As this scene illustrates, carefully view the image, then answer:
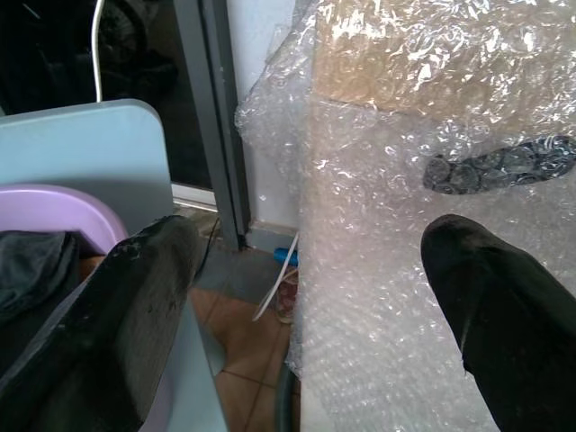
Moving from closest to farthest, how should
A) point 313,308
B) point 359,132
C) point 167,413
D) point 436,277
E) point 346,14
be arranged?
1. point 436,277
2. point 346,14
3. point 359,132
4. point 313,308
5. point 167,413

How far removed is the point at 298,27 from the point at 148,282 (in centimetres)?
13.9

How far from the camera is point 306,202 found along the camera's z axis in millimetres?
225

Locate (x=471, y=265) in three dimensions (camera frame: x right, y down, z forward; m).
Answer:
(0.039, 0.010, 0.078)

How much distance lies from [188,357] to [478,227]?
0.551 metres

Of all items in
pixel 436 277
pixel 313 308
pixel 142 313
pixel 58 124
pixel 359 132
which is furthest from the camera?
pixel 58 124

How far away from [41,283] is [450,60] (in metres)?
0.419

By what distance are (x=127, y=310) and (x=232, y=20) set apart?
0.782m

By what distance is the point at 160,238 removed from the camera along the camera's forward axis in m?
0.080

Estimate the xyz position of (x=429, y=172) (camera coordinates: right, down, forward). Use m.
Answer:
(0.061, -0.020, 0.157)

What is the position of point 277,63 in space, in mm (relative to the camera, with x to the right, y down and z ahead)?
(-6, -75, 177)

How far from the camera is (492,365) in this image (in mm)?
73

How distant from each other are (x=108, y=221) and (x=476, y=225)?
35.7cm

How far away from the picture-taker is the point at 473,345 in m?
0.079

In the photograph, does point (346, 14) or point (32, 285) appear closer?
point (346, 14)

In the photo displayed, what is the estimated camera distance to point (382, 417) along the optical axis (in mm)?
269

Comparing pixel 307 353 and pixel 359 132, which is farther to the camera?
pixel 307 353

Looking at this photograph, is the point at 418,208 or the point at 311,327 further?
the point at 311,327

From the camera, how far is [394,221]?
0.180 m

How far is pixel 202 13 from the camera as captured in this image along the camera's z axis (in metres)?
0.676

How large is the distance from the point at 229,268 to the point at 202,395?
0.525 metres

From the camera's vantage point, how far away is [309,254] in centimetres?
25.0

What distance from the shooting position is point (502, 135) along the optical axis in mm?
137
